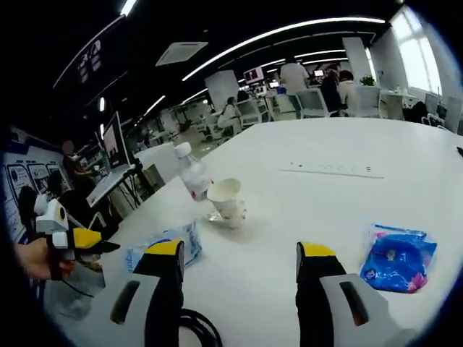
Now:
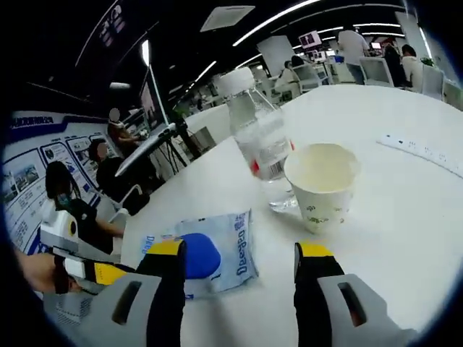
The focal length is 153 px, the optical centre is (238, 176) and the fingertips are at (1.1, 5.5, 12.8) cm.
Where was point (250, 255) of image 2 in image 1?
[196, 241]
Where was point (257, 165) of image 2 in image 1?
[194, 193]
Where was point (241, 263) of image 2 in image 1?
[193, 247]
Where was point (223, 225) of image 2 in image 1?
[180, 232]
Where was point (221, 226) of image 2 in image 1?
[179, 233]
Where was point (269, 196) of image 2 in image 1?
[203, 211]
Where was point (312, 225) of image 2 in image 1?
[227, 221]
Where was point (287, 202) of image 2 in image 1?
[214, 213]
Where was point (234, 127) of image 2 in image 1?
[181, 170]
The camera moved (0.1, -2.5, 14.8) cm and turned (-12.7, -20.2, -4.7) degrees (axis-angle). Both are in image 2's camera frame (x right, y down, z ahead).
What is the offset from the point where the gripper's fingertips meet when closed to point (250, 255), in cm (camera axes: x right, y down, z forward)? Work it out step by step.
In image 1: (196, 241)
Lens distortion: small
With the camera's turn undone = (196, 241) rotated by (12.7, 20.2, 4.7) degrees = (249, 201)
Disparity in y = 201 − 255 = -54 px
Pixels from centre = 201 − 176 = 25 px
Depth = (focal length × move down − pixels from centre × move ahead) / disparity = (153 × (-2.5) − 25 × 14.8) / (-54) = (-382.5 − 370) / (-54) = -752.5 / (-54) = 13.9 cm
Right of the camera ≈ 1.1 cm
Down from the camera ≈ 8.0 cm
From the fingertips = (right, down, depth) − fingertips = (1.1, 8.0, 13.9) − (1.1, 5.5, 12.8) = (0.0, 2.5, 1.1) cm
If I closed now, would that point be between the fingertips? no
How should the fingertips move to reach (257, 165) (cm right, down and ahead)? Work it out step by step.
In image 1: (194, 193)
Lens distortion: small
With the camera's turn undone = (194, 193) rotated by (12.7, 20.2, 4.7) degrees = (249, 157)
Disparity in x = 249 − 257 = -8 px, too small to triangulate
Estimated depth ≈ 15.2 cm
Right of the camera = (x − centre x) × depth / focal length = (257 − 238) × 15.2 / 153 = 1.9 cm
Down from the camera = (y − centre y) × depth / focal length = (165 − 176) × 15.2 / 153 = -1.1 cm
From the fingertips = (right, down, depth) − fingertips = (1.9, -1.1, 15.2) − (1.1, 5.5, 12.8) = (0.8, -6.6, 2.4) cm
If I closed now, would that point be between the fingertips? no
